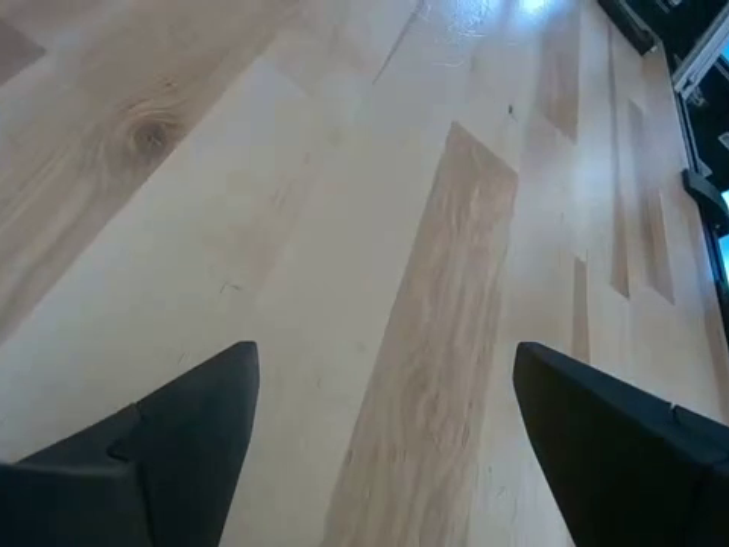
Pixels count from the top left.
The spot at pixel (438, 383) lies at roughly 17 cm from the camera.
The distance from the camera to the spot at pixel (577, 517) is 8 cm.
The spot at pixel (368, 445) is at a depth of 14 cm.
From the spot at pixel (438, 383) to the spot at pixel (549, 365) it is 8 cm.
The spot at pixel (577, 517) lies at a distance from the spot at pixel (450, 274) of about 12 cm.
